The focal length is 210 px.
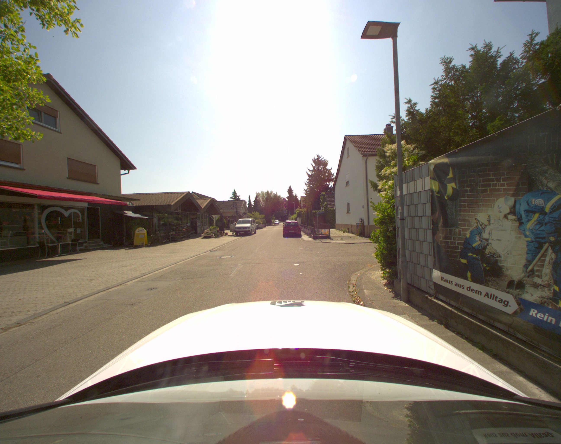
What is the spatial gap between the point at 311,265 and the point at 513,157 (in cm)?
550

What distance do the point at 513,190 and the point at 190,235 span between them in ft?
84.3

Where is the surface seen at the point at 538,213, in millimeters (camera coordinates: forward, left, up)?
(1832, -2218, 59)

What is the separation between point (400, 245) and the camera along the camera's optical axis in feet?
12.5

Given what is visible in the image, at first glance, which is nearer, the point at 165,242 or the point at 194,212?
the point at 165,242

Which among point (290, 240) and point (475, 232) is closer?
point (475, 232)

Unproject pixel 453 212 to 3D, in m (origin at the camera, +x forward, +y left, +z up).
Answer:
(2.74, -2.20, 0.11)

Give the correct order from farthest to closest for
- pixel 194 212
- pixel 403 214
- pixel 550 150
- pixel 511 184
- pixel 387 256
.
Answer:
pixel 194 212 → pixel 387 256 → pixel 403 214 → pixel 511 184 → pixel 550 150

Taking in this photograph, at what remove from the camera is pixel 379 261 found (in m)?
5.00

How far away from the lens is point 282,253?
1002 centimetres

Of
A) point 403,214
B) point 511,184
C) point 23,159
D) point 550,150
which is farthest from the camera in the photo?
point 23,159

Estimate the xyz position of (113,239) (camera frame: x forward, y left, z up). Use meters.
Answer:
(15.66, 12.74, -1.41)

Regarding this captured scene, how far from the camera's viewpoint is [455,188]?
271cm

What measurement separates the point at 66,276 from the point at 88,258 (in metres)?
4.46

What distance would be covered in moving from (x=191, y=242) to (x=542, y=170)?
19.1m

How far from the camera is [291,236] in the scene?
66.3 ft

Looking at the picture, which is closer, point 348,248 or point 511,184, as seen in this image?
point 511,184

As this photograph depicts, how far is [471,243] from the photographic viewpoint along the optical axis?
8.20ft

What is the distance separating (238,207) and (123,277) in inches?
1358

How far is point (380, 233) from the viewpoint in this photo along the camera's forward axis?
472cm

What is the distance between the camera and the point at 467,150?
2500 mm

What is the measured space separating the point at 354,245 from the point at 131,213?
56.7 feet

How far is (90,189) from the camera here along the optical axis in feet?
46.2
